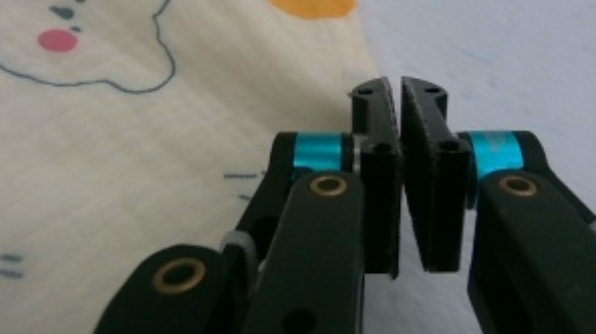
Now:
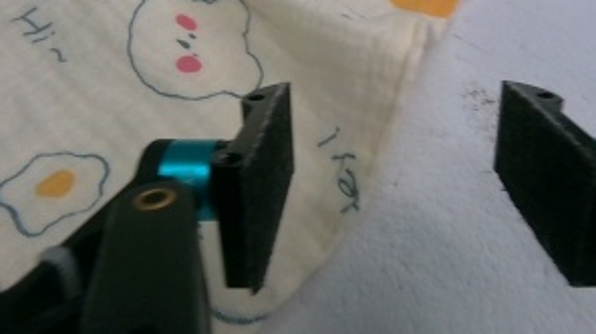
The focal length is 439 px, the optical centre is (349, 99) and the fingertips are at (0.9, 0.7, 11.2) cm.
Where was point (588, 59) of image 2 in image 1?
[460, 27]
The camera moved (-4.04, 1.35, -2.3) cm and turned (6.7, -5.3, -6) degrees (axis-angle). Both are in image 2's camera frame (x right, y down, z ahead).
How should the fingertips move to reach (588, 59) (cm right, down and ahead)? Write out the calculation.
Same point in image 1: (460, 27)
Lens distortion: small
With the camera's turn undone = (460, 27) rotated by (-6.7, 5.3, 6) degrees = (507, 92)
Parallax in x = 507 - 588 = -81 px
Pixels from centre = 507 - 349 = 158 px
Depth = (focal length * move right - pixels from centre * move ahead) / parallax = (439 * (-4.04) - 158 * (-2.3)) / (-81) = (-1773.56 - (-363.4)) / (-81) = -1410.16 / (-81) = 17.4 cm
Right of the camera = (x - centre x) * depth / focal length = (588 - 349) * 17.4 / 439 = 9.5 cm
Down from the camera = (y - centre y) * depth / focal length = (59 - 99) * 17.4 / 439 = -1.6 cm
Offset = (right, down, depth) - fingertips = (9.5, -1.6, 17.4) - (0.9, 0.7, 11.2) = (8.6, -2.3, 6.2) cm
Would the fingertips close on that exact spot? no
